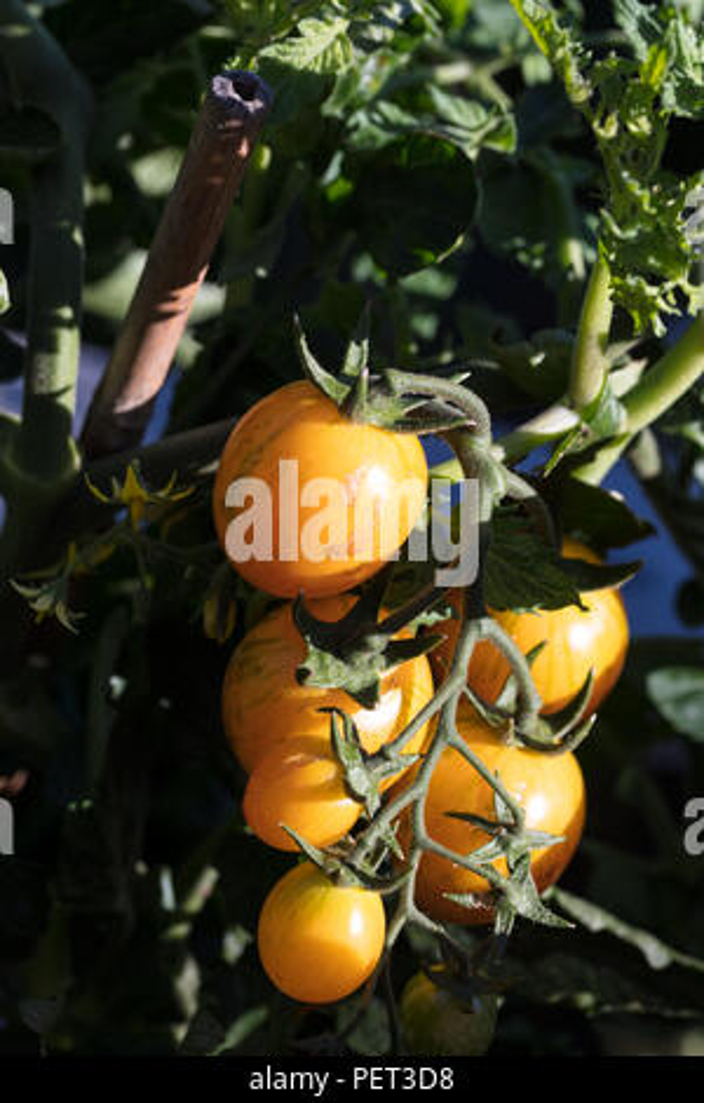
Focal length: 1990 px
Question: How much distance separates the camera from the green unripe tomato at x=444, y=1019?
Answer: Approximately 0.413 m.

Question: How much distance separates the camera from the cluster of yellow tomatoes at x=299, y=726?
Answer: Approximately 0.374 m.

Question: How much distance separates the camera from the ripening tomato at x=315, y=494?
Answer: Approximately 0.353 m.

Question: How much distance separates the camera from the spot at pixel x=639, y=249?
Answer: Approximately 0.352 m.

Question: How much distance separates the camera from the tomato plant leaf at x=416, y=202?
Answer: Approximately 0.462 m.

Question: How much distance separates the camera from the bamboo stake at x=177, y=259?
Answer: Approximately 0.405 m.

